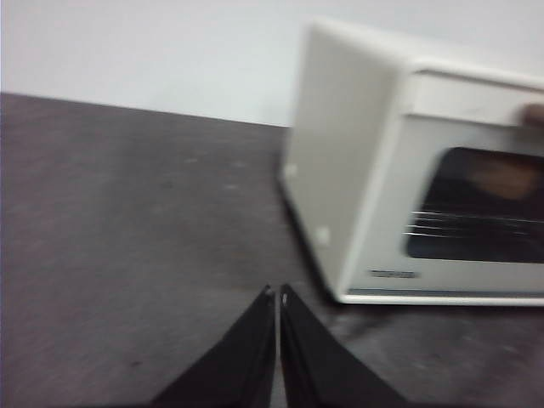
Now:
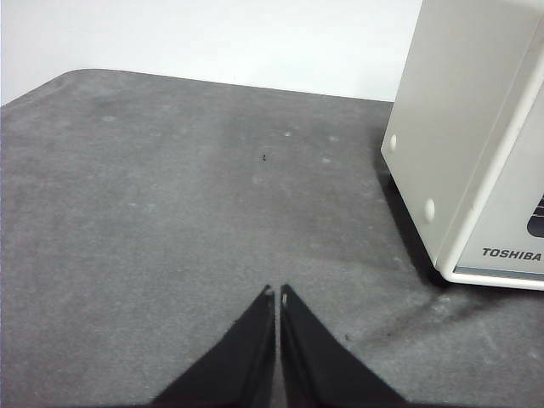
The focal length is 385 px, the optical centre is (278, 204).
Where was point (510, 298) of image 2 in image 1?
[398, 314]
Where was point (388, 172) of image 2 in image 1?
[289, 198]
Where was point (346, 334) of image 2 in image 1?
hidden
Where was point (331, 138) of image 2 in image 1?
[235, 164]
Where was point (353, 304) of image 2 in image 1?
hidden
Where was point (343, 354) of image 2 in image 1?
on the gripper
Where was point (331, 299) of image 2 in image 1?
hidden
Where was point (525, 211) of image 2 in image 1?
[402, 235]
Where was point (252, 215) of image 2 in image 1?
[155, 248]
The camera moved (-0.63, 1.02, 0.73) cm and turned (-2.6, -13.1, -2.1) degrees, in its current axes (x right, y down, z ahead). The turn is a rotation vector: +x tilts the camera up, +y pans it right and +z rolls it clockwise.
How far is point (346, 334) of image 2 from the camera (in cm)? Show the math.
Same point in image 1: hidden, so can't triangulate
Estimated depth ≈ 25.6 cm
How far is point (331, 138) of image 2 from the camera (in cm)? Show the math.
Same point in image 1: (235, 164)
Lens distortion: small
Corrected for the turn = (235, 164) rotated by (2.6, 13.1, 2.1) degrees = (325, 146)
Parallax in y = 146 − 138 = 8 px, too small to triangulate
Estimated depth ≈ 53.8 cm
